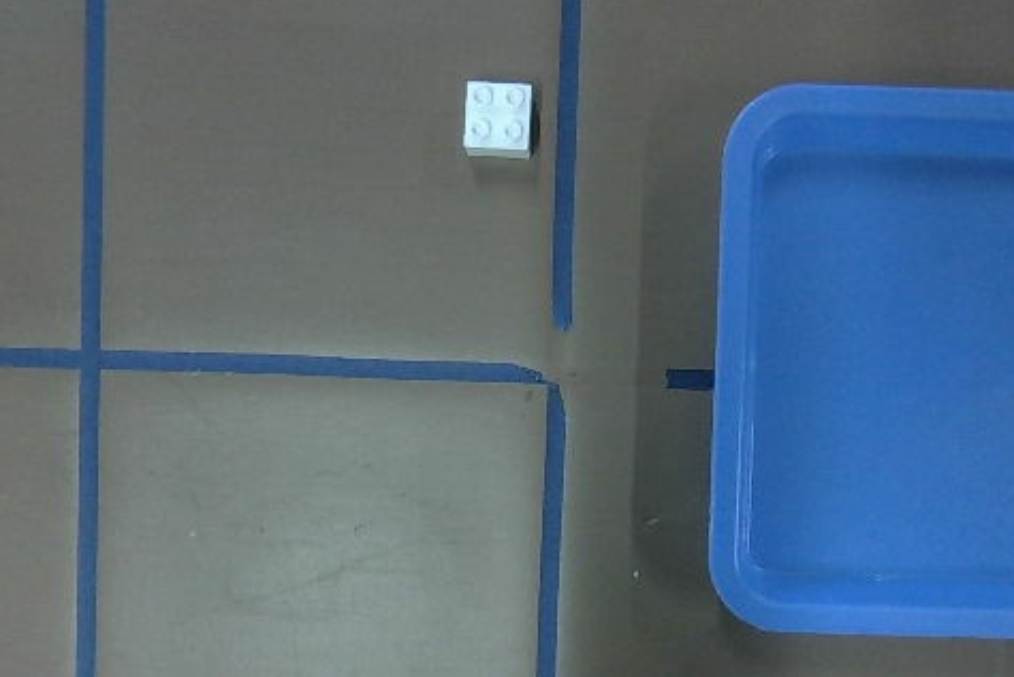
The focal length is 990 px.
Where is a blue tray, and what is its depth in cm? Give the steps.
Location: (978, 353)
Endpoints: (975, 635), (989, 93)
Size in the image = √((989 − 975)² + (635 − 93)²) = 542 px
Physical size ≈ 26.4 cm
Depth = focal length × physical size / size in the image = 990 × 26.4 / 542 = 48.2 cm
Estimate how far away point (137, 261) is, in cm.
51.2
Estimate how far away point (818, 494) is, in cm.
51.5
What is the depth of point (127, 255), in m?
0.512
